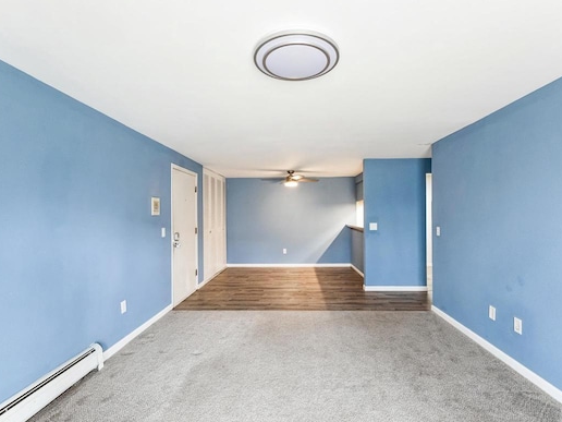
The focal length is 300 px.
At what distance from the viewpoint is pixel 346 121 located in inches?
115

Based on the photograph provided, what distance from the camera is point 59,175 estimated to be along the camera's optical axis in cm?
218

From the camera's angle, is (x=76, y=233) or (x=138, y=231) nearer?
(x=76, y=233)

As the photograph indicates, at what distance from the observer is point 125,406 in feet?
6.75

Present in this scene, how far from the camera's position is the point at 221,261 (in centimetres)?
690

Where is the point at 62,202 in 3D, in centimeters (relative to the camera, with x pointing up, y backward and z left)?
(7, -221, 162)

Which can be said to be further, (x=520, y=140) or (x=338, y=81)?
(x=520, y=140)

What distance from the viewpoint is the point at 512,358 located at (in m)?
2.50

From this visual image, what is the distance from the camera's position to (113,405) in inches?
81.3

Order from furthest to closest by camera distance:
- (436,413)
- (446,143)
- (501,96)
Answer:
(446,143)
(501,96)
(436,413)

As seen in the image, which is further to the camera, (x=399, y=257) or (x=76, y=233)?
(x=399, y=257)

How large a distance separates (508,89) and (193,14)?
7.49 ft

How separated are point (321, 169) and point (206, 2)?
16.1 feet

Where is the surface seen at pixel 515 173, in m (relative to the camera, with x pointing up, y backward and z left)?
(0.31, -2.47, -1.96)

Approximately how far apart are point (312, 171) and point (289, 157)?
171cm

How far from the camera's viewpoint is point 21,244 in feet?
6.19

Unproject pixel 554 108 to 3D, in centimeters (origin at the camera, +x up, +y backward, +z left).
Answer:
(72, -208, -193)

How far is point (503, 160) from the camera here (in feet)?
8.55

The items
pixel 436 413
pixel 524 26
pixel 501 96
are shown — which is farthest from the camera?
pixel 501 96

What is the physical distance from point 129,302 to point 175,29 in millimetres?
2676

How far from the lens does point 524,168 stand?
7.80 ft

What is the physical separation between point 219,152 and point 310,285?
2885 millimetres

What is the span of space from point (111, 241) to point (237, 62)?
206 cm
